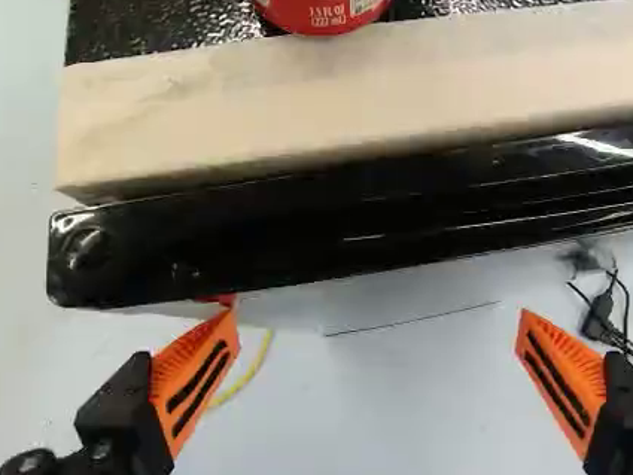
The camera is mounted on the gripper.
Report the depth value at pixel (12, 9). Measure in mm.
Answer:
1274 mm
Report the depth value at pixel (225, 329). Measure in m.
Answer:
0.179 m
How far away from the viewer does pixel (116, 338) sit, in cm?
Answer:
92.5 cm
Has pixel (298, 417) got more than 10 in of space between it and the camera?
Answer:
yes
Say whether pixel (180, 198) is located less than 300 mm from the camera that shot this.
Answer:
yes
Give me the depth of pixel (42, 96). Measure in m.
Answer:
1.158 m
